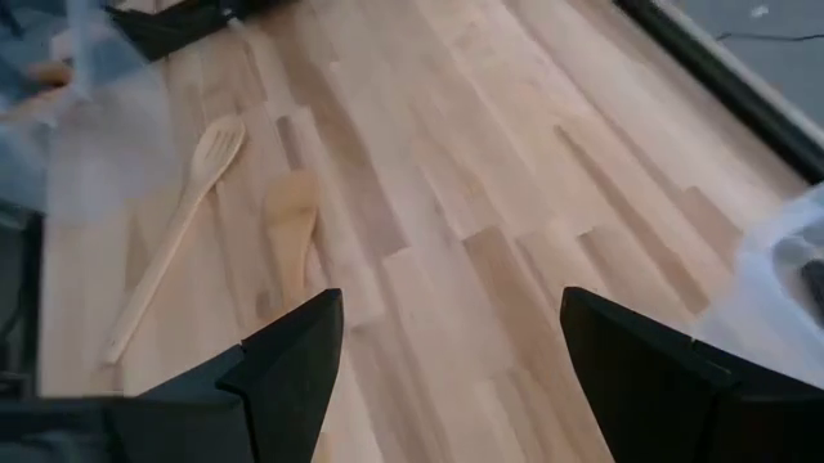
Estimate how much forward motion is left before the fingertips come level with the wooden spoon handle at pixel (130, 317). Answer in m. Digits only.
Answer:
0.271
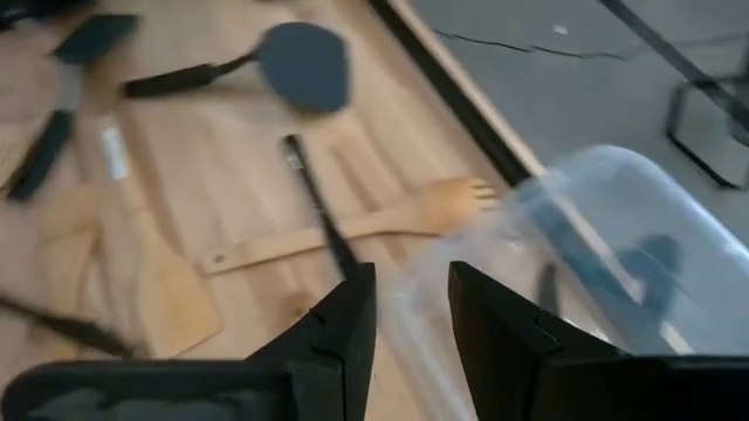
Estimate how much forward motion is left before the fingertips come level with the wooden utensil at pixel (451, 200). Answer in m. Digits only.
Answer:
0.261
